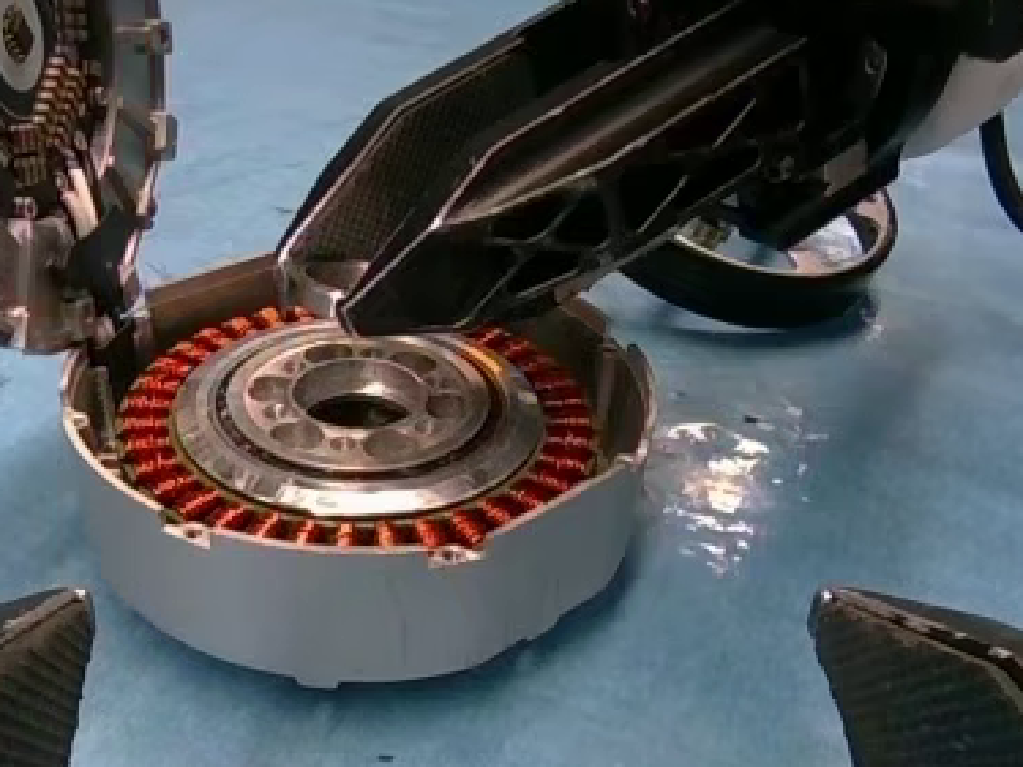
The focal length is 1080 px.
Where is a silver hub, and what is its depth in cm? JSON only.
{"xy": [304, 418], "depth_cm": 16.5}
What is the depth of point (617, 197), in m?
0.139
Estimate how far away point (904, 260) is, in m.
0.283
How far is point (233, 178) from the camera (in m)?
0.311
